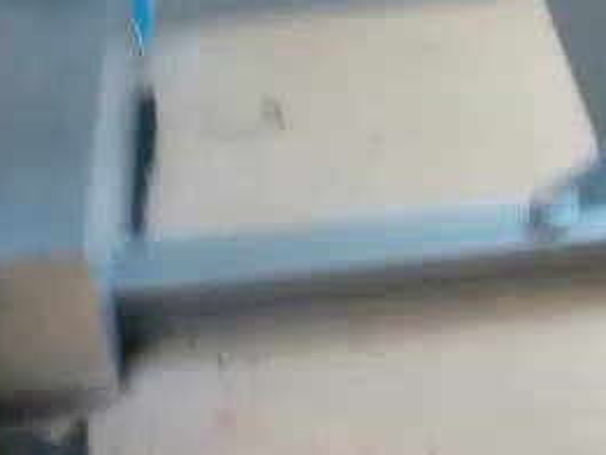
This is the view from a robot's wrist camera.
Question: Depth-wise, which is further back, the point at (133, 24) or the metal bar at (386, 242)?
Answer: the point at (133, 24)

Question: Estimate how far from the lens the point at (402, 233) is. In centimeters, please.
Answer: about 60.8 cm

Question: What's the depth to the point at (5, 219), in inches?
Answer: about 22.1 in

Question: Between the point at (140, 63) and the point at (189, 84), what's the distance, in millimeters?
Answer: about 29 mm

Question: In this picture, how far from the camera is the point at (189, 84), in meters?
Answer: about 0.772 m

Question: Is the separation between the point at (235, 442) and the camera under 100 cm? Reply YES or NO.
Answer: YES

